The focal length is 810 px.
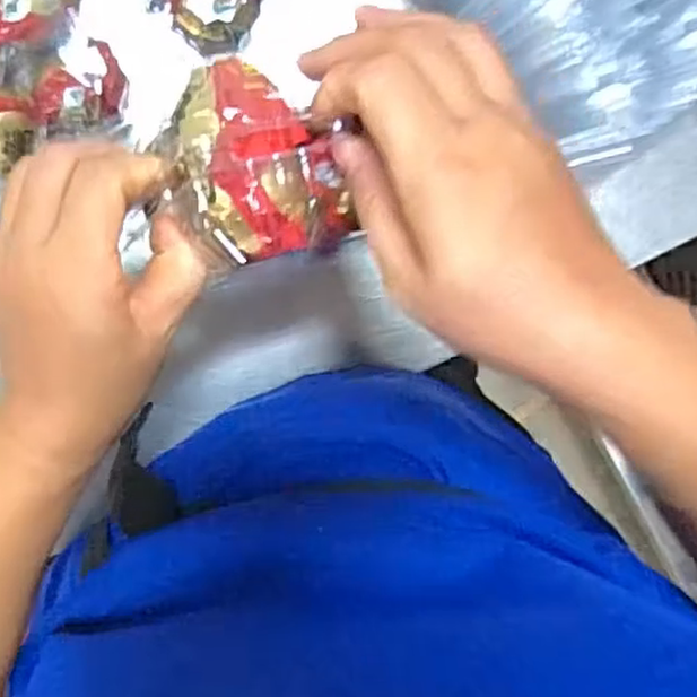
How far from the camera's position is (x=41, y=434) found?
0.922 ft

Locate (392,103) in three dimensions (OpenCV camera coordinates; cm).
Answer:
(1.1, -7.5, 24.8)

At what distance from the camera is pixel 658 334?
28.1 centimetres

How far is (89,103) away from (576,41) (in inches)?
10.37

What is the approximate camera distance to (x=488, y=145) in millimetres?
253

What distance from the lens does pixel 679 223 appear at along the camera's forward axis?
556 mm

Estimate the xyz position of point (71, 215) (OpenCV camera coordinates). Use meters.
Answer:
(-0.096, -0.046, 0.261)

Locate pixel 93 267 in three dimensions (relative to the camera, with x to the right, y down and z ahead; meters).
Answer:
(-0.089, -0.028, 0.263)

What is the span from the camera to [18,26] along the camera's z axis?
410 millimetres

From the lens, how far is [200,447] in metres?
0.423

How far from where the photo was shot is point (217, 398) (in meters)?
0.519

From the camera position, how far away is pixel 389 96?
0.816 ft

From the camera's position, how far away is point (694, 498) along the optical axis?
292 millimetres
